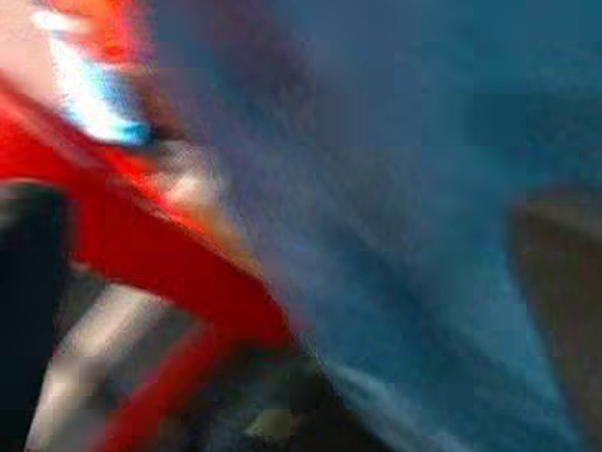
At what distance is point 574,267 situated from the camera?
0.090 metres

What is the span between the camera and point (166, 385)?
88.7cm

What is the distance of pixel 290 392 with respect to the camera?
859 mm

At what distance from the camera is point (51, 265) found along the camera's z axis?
8.5cm

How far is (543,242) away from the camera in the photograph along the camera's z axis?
9.6cm

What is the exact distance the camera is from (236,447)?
2.820ft

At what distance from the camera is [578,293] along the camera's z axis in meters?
0.090

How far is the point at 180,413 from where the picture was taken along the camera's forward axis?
884 mm

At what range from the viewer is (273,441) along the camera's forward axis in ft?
2.796
